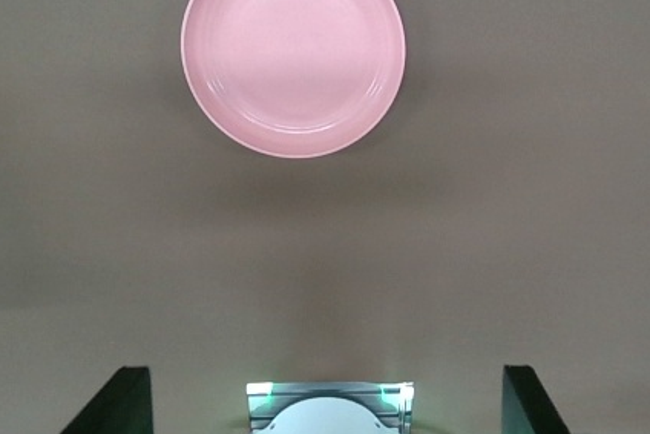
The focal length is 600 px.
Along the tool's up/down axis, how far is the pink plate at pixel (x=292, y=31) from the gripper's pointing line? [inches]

up: 5.5 in

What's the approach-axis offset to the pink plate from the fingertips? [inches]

15.5 in

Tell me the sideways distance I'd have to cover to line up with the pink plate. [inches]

left: 2.3 in

